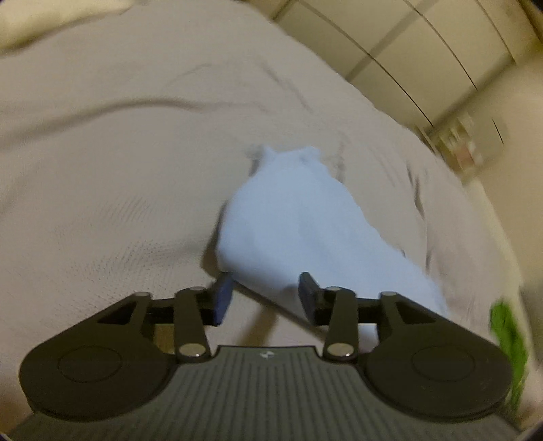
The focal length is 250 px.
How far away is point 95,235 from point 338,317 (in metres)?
0.142

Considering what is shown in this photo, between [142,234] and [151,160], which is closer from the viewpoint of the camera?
[142,234]

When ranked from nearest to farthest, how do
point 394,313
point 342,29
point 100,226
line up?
point 394,313 → point 100,226 → point 342,29

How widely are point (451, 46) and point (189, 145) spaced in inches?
102.23

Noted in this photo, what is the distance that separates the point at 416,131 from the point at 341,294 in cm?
244.7

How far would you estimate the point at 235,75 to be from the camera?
0.365 meters

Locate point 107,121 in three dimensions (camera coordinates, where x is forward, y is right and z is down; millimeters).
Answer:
(176, -135, -85)

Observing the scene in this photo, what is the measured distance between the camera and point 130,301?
0.087 m

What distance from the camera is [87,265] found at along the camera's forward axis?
4.73 inches

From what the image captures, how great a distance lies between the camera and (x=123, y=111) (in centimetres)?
19.1

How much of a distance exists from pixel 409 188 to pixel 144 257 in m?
0.741

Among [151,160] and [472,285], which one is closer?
[151,160]

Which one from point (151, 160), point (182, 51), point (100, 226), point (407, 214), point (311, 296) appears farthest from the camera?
point (407, 214)

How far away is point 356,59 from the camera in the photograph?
1.785 m

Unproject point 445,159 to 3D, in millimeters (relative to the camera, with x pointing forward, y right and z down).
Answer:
(1814, 1597, -546)

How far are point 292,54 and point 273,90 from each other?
1.061 feet

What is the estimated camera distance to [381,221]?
0.443 meters

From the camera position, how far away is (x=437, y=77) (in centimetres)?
168.3

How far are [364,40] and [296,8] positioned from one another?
24.75 inches

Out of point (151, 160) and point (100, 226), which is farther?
point (151, 160)

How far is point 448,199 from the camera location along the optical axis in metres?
0.707

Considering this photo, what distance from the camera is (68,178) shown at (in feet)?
0.439

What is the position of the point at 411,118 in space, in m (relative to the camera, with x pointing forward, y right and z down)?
(2.045, 1.413, -0.996)
